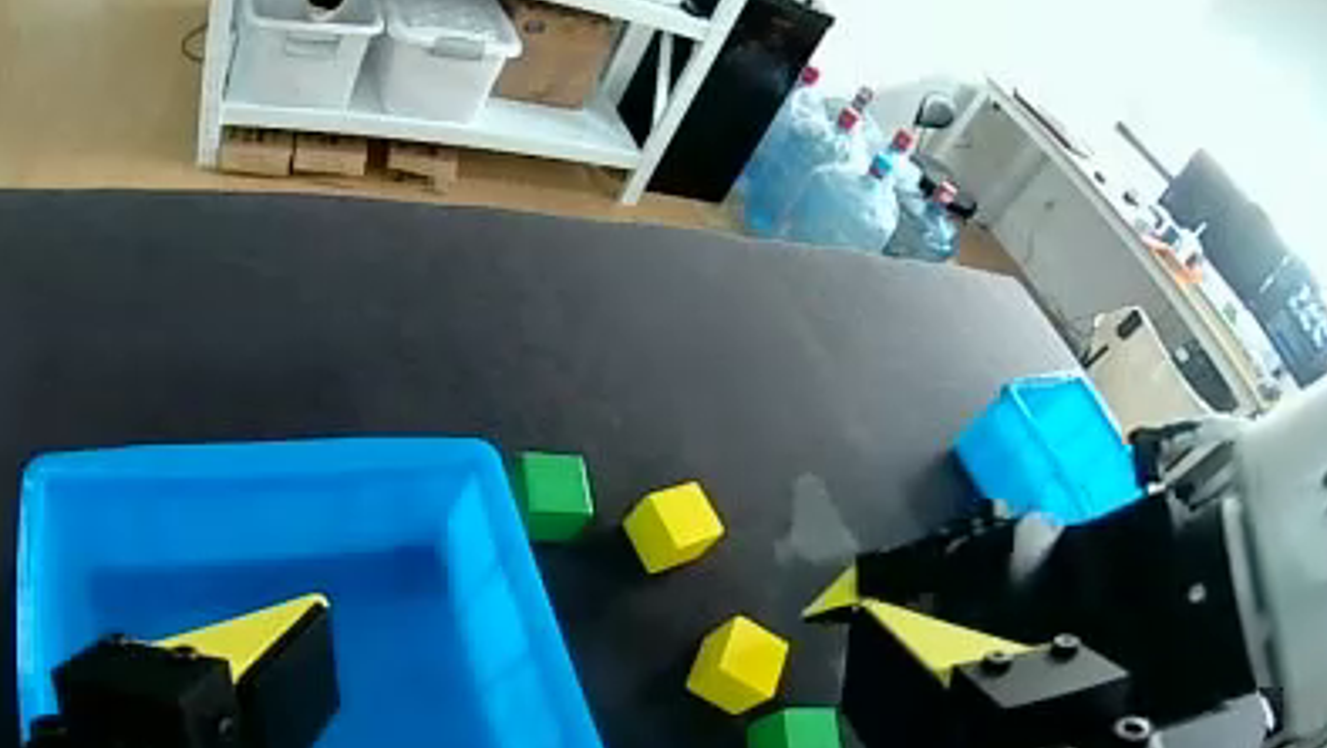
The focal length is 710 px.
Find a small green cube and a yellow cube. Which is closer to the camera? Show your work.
Small green cube: at (550, 486), depth ≈ 31.0 cm
Yellow cube: at (739, 665), depth ≈ 27.9 cm
Comparison: 27.9 < 31.0
Answer: yellow cube
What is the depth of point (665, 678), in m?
0.293
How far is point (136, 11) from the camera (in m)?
1.646
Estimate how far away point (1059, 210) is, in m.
2.650
